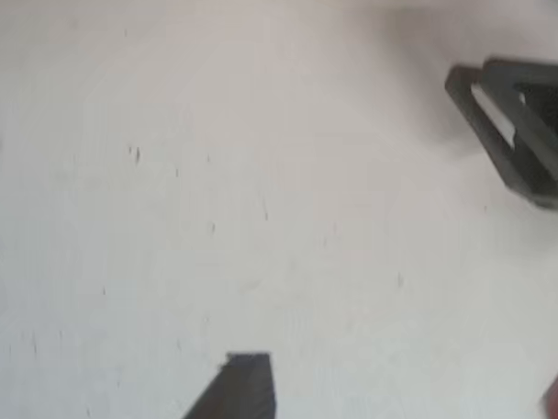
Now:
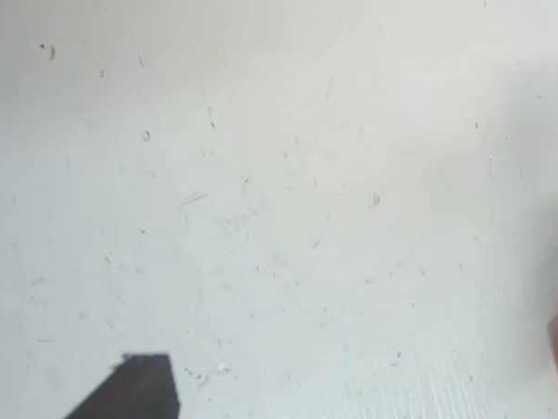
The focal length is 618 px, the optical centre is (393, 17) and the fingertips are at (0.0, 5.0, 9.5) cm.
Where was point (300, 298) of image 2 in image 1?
[335, 376]
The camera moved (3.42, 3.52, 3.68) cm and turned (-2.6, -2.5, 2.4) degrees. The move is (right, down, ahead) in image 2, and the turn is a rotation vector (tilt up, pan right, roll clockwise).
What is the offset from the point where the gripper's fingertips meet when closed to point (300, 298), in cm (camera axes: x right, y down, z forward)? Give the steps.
Same point in image 1: (335, 376)
Lens distortion: small
Without the rotation = (335, 376) rotated by (2.6, 2.5, -2.4) degrees = (377, 340)
Parallax in x = 377 - 300 = 77 px
Pixels from centre = 377 - 393 = -16 px
Depth = (focal length × move right - pixels from centre × move ahead) / parallax = (618 × 3.42 - (-16) × 3.68) / 77 = (2113.56 - (-58.88)) / 77 = 2172.44 / 77 = 28.2 cm
Right of the camera ≈ -4.3 cm
Down from the camera ≈ 12.0 cm
From the fingertips = (right, down, depth) - fingertips = (-4.3, 12.0, 28.2) - (0.0, 5.0, 9.5) = (-4.3, 7.0, 18.7) cm
Between the fingers? no
